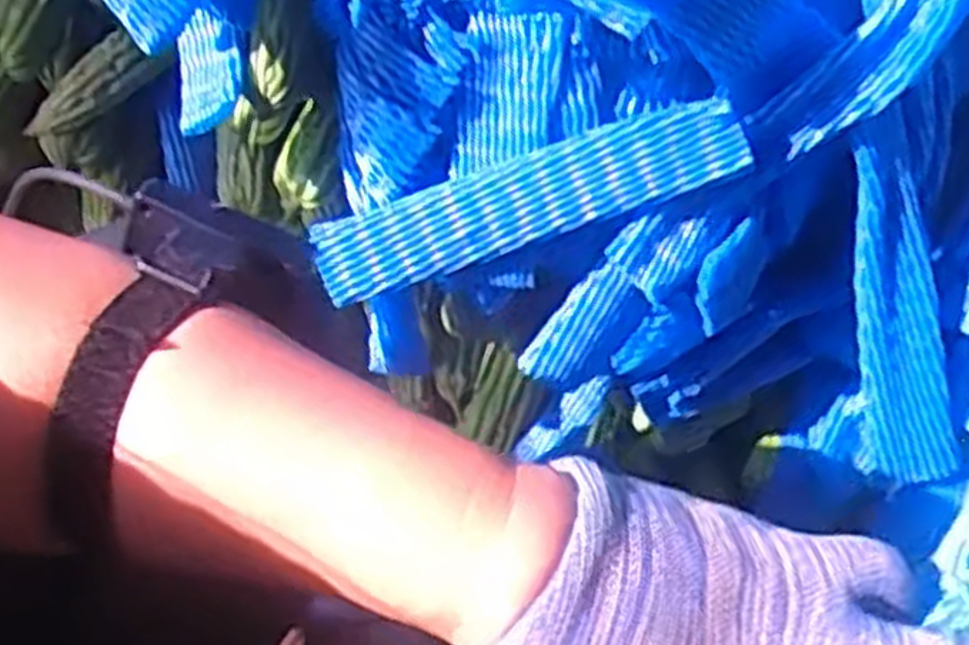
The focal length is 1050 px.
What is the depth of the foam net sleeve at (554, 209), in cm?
59.1
